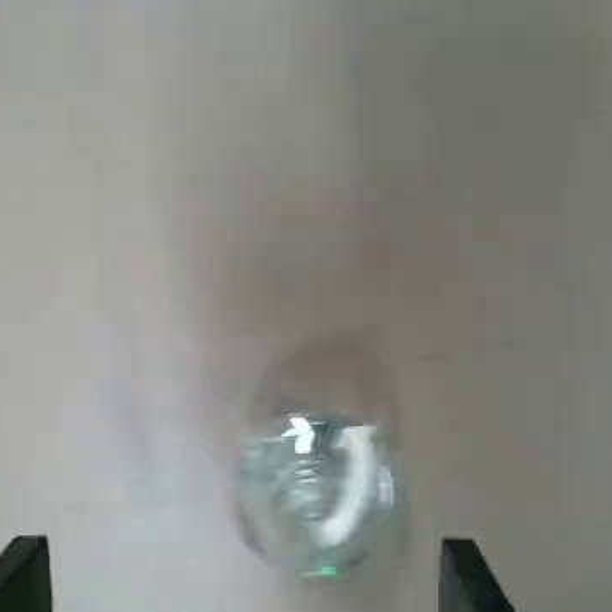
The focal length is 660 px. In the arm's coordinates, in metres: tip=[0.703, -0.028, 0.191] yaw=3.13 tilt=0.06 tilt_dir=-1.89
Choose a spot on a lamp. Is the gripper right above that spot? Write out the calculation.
Lamp: pixel (317, 488)
Spot straight below the gripper: (268, 404)
Error right in the picture ≈ 0.026 m
Error up in the picture ≈ -0.044 m
Picture right, in the arm's axes = (cos(yaw), sin(yaw)) = (cos(3.13), sin(3.13)) = (-1.000, 0.012)
Picture up, in the arm's axes = (-sin(yaw), cos(yaw)) = (-0.012, -1.000)
Move = error right × picture right + error up × picture up = 0.026 × (-1.000, 0.012) + (-0.044) × (-0.012, -1.000) = (-0.025, 0.044) m
Target = tip + move = (0.703, -0.028) + (-0.025, 0.044) = (0.678, 0.016) m
Length of the move = √((-0.025)² + 0.044²) = 0.051 m
Lined up (within 0.02 m)? 0.051 ≥ 0.02, so no
